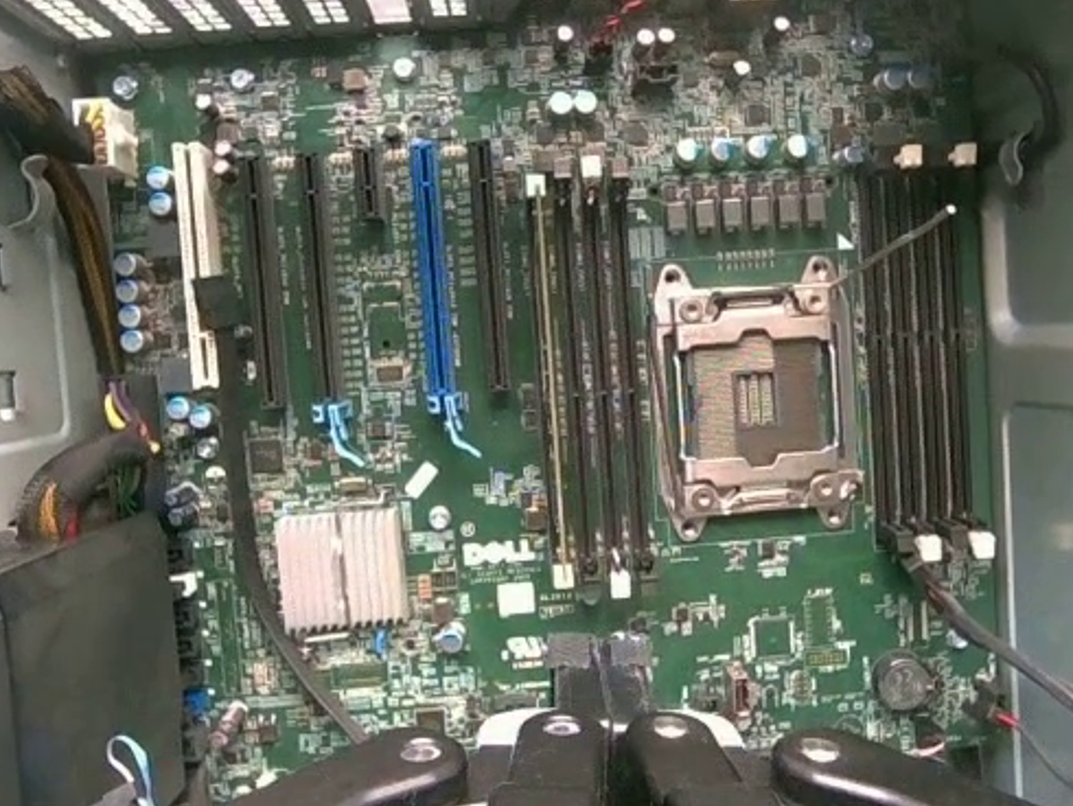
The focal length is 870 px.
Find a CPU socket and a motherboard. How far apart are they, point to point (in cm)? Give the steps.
CPU socket: at (756, 364), depth ≈ 32.4 cm
Motherboard: at (605, 373), depth ≈ 32.1 cm
Offset in the image plane ≈ 5.7 cm
Depth offset = 32.4 − 32.1 = 0.3 cm
Total distance = √(offset in the image plane² + depth offset²) = √(5.7² + 0.3²) = 5.7 cm
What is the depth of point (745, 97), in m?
0.323
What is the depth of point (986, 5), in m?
0.314
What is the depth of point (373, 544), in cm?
31.6
